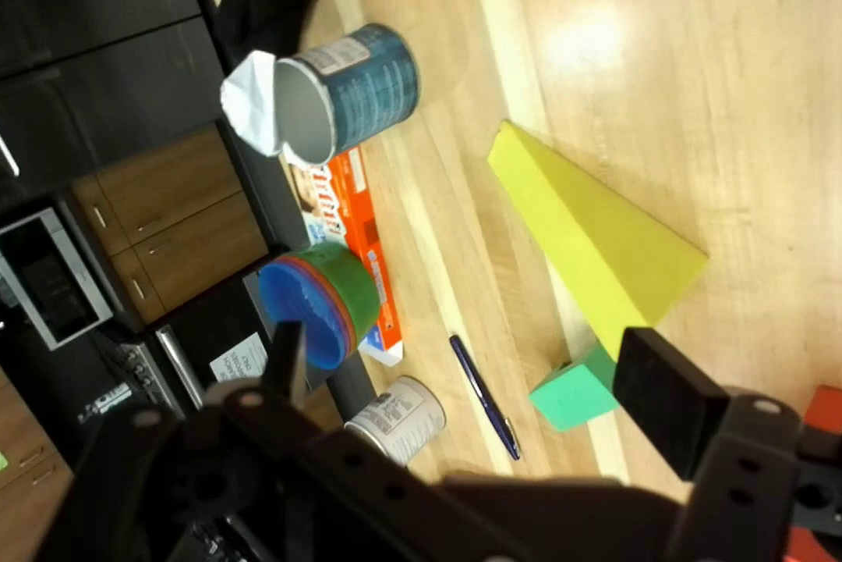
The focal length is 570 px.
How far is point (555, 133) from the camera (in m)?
0.357
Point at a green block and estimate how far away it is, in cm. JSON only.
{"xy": [571, 396], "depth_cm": 41.1}
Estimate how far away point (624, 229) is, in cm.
32.4
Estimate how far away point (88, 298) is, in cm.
255.3
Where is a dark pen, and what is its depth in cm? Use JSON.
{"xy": [498, 420], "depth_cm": 55.6}
